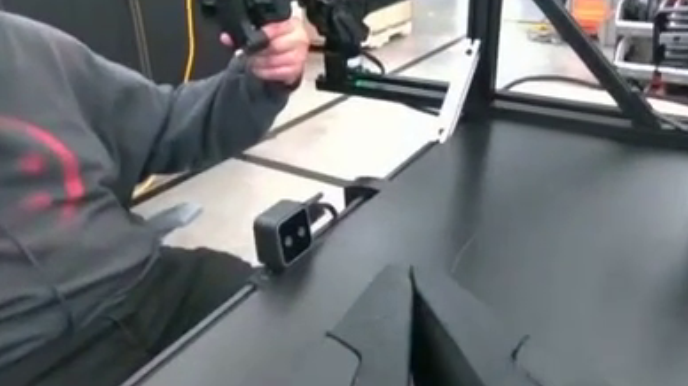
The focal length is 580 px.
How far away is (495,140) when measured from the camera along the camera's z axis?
0.728 meters

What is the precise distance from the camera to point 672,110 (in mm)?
785

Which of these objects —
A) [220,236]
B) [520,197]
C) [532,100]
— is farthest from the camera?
[220,236]

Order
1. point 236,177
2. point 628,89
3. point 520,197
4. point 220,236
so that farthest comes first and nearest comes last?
point 236,177, point 220,236, point 628,89, point 520,197

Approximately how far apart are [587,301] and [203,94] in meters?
0.637

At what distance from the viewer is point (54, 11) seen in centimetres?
208.1

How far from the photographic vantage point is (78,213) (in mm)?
722

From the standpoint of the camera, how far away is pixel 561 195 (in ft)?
1.950

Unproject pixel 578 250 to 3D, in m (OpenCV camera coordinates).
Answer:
(0.208, 0.051, 0.505)

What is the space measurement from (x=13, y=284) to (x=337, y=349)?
0.693 metres

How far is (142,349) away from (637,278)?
0.577m

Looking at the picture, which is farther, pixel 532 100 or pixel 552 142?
pixel 532 100

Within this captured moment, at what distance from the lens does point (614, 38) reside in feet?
7.564

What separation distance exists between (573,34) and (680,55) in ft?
0.579

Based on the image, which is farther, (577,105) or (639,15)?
(639,15)

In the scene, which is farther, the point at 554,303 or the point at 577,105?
the point at 577,105

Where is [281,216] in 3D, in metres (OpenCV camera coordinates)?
(-0.053, 0.020, 0.481)

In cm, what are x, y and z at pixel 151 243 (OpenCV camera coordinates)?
(-28.9, 7.6, 86.3)

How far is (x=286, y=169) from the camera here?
2.613 m

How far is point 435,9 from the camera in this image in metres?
4.912

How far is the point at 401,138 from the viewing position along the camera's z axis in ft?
9.387

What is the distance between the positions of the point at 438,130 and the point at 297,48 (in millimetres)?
218

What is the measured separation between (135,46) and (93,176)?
1.840 metres
